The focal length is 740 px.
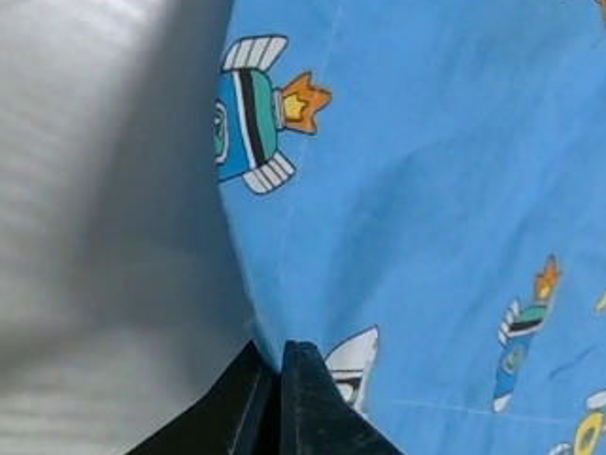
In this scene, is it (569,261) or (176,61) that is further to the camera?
(569,261)

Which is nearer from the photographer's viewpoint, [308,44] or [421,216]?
[308,44]

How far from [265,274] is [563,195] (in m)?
0.124

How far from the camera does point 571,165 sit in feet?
0.786

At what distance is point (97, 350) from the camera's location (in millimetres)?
141

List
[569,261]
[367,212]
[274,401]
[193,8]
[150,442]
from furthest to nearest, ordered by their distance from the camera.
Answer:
[569,261] > [367,212] > [193,8] > [274,401] > [150,442]

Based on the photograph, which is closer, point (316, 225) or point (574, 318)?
point (316, 225)

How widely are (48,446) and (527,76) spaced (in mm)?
157

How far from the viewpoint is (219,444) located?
0.089 metres

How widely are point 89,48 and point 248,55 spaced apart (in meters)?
0.032

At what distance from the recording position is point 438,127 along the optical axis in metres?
0.189

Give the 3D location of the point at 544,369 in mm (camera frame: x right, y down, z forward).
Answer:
(89, 52, 269)

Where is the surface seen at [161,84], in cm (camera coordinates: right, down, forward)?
(-2.5, -2.6, 13.5)

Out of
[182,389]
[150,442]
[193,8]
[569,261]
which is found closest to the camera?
[150,442]

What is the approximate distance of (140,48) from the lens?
0.427 ft

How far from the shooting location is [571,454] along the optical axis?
308 mm

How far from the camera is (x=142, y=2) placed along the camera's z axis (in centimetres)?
12.8

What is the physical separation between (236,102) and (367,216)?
50mm

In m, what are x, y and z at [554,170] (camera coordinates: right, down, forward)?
(0.079, -0.018, 0.233)

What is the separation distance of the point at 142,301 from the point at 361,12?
77 millimetres

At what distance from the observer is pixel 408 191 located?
0.619 ft

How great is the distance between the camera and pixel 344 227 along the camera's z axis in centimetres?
17.6
